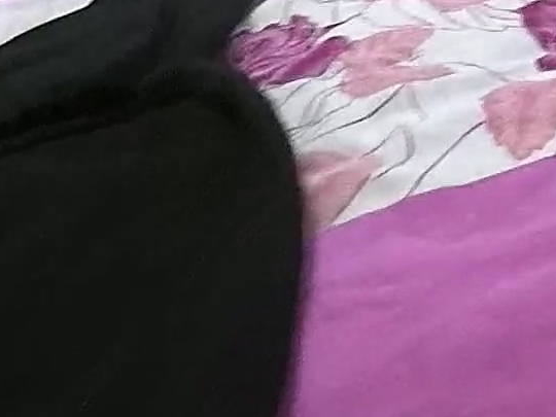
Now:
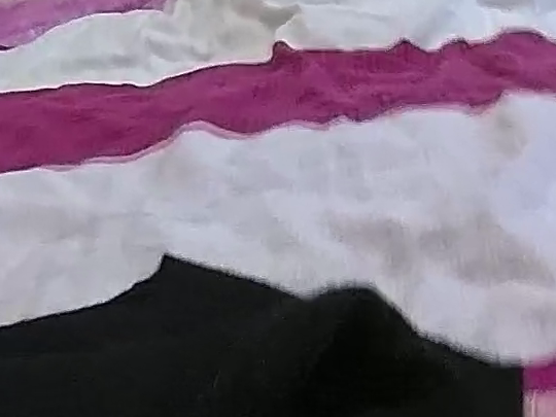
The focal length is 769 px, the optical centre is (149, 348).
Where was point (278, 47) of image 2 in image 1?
out of view
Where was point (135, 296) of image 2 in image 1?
[96, 0]
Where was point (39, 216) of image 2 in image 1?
out of view
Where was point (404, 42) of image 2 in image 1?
out of view
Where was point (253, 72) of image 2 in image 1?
out of view
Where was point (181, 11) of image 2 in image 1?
out of view
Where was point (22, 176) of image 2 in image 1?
out of view
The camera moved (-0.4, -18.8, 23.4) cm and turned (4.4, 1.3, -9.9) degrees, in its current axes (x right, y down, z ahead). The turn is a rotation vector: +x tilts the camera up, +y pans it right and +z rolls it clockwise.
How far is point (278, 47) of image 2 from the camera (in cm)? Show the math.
Same point in image 1: out of view, so can't triangulate
Depth ~ 52.3 cm
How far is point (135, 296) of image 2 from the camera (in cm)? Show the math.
Same point in image 1: (96, 0)
Lens distortion: too large to triangulate
Depth ~ 27.7 cm
